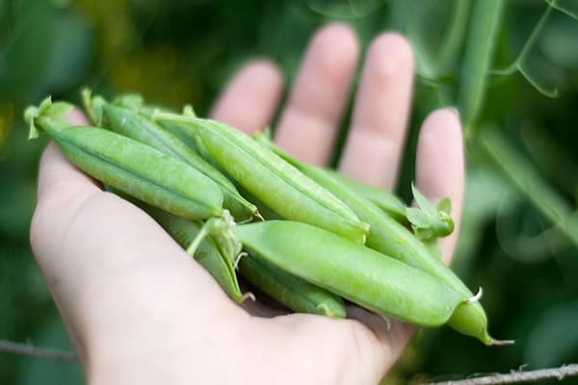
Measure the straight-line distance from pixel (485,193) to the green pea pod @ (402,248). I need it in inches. 4
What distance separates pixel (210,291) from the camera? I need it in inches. 12
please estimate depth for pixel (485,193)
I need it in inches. 17
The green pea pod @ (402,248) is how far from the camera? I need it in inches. 13
